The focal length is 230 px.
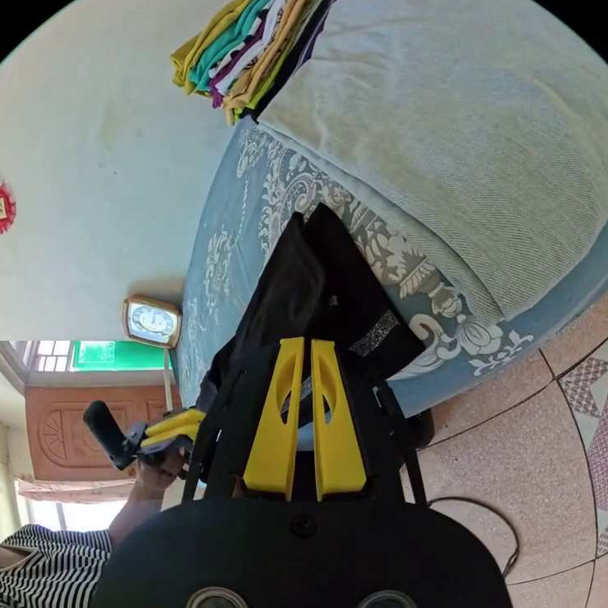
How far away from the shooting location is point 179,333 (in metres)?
1.202

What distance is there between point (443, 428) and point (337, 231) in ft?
2.235

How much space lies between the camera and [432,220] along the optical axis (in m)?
0.110

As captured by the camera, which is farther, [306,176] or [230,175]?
[230,175]

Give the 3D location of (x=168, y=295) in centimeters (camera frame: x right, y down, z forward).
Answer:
(-73.5, -6.9, 115.1)

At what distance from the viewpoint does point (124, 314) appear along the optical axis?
105.2 cm

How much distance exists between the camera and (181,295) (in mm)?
1165

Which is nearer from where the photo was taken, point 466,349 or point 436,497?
point 466,349

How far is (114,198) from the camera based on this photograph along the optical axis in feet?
2.281

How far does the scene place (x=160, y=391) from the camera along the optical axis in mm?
1903

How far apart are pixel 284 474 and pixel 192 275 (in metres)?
1.024

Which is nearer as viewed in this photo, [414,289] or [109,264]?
[414,289]

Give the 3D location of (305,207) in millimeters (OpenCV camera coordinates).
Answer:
(2, -121, 281)

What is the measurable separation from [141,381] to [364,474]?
8.339 feet

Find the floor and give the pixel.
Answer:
(533, 440)

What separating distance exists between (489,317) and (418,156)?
10.1 cm

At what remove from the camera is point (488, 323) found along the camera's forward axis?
0.090 m

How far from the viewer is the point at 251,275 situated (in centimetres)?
39.6
